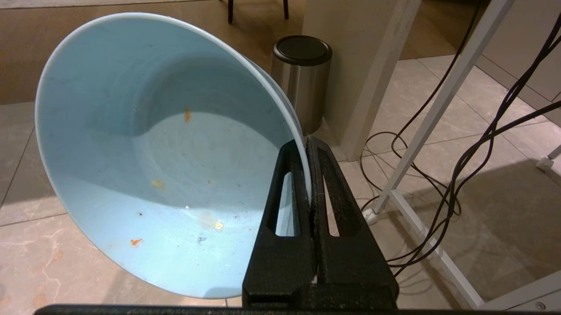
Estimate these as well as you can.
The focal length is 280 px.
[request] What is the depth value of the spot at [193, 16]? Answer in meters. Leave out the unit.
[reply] 1.854
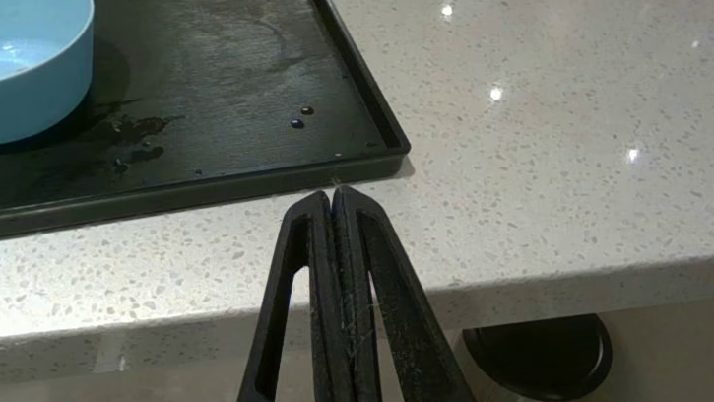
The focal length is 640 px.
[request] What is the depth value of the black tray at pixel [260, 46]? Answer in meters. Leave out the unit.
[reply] 0.404
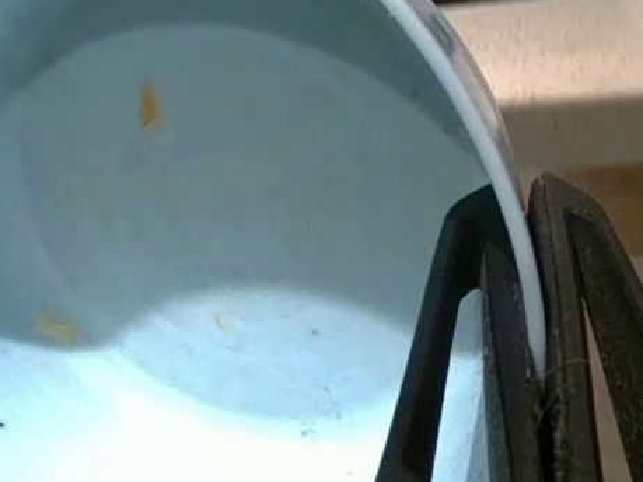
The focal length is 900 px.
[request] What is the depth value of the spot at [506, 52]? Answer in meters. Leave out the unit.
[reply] 0.364
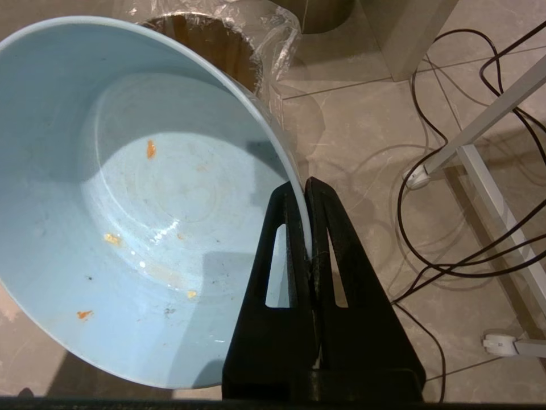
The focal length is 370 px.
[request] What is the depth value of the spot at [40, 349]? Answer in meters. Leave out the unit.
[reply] 0.622
